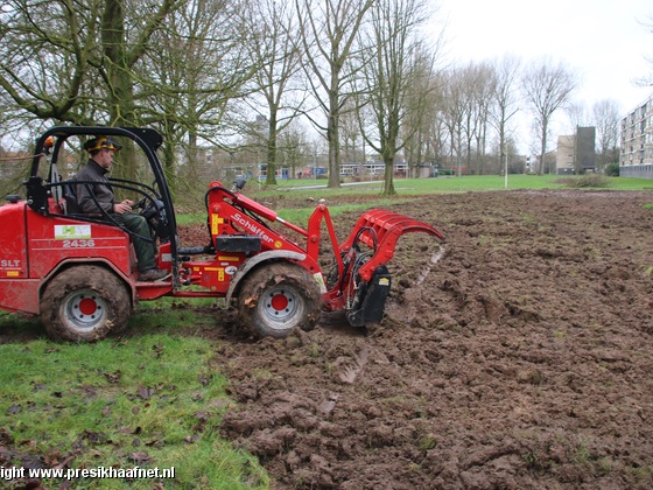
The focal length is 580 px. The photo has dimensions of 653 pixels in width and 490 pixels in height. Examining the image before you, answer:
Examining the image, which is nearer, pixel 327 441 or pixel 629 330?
pixel 327 441

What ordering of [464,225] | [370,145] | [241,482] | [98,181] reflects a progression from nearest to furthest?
[241,482], [98,181], [464,225], [370,145]

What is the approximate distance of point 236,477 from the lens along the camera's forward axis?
3.72 metres

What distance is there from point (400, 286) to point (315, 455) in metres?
4.70

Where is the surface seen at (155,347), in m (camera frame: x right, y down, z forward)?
(-1.77, 1.06, 5.98)

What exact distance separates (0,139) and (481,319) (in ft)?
29.5

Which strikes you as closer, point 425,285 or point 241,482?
point 241,482

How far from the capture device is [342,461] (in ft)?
13.2

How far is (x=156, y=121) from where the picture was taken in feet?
39.1

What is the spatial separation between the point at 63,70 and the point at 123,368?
8.15 metres

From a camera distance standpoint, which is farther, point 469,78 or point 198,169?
point 469,78

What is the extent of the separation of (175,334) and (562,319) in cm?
461

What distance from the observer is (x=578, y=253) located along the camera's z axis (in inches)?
392

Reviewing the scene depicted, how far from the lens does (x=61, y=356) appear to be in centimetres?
554

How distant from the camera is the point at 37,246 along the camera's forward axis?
19.6 feet

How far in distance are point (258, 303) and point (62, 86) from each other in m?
7.44

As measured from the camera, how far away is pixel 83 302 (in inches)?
240

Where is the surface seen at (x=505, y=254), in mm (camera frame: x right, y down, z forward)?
(3123, 173, 10077)

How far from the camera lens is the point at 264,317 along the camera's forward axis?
20.7 feet

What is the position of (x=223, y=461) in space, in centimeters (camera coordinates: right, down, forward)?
(-69, 144, 383)

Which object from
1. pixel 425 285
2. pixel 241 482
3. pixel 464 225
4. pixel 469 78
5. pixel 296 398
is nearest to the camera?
pixel 241 482

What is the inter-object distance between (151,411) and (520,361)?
11.6 feet

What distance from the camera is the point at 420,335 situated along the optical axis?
21.3 feet
